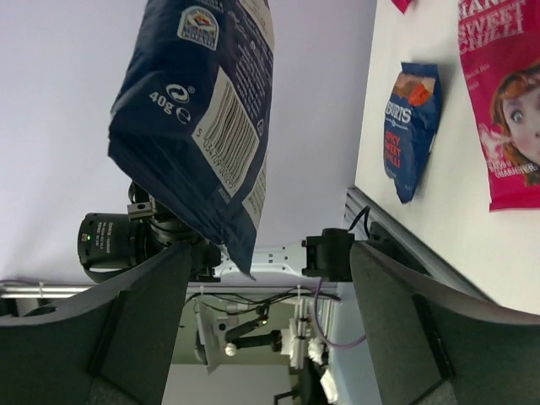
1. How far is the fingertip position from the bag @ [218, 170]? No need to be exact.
4 cm
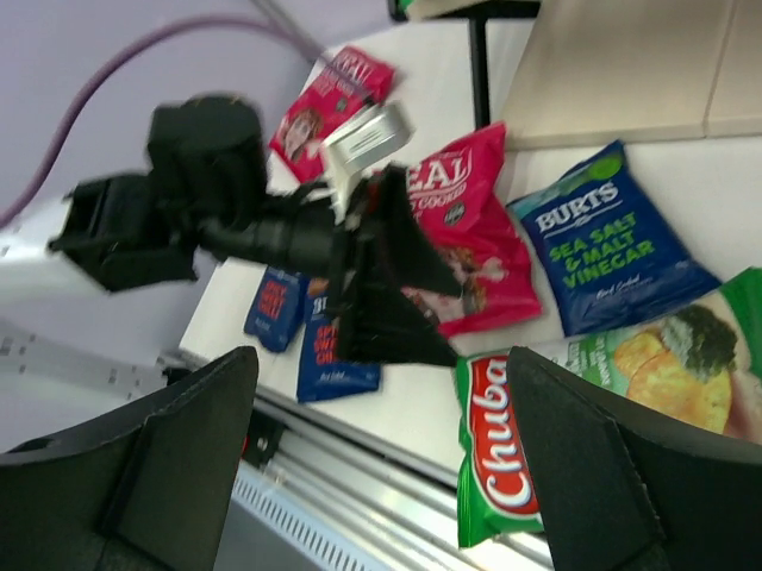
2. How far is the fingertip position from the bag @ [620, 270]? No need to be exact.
35 cm
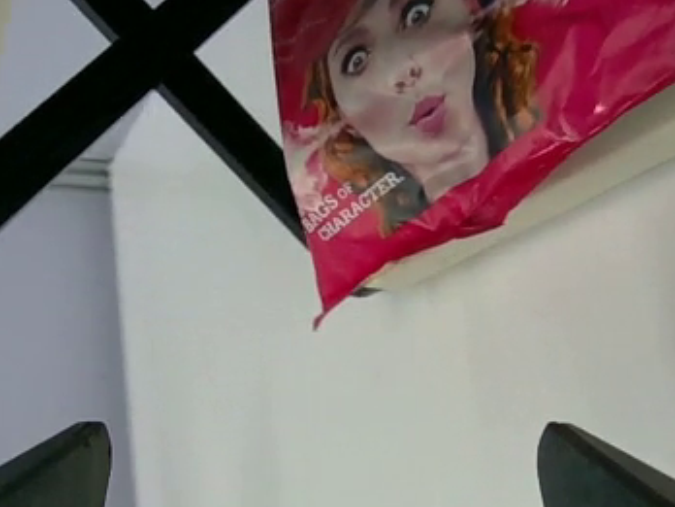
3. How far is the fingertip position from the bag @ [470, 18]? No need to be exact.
15 cm
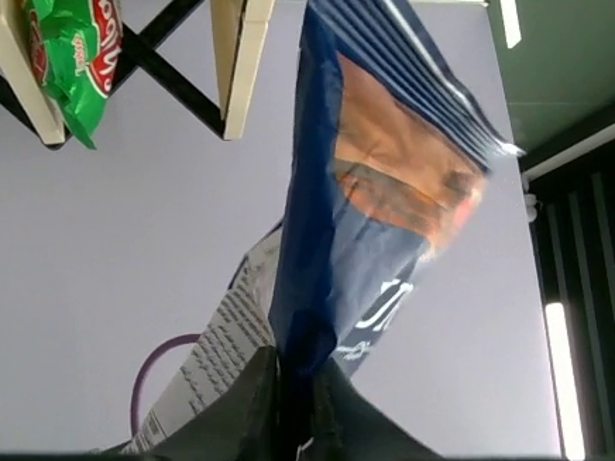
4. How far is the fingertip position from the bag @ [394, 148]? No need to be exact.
6 cm
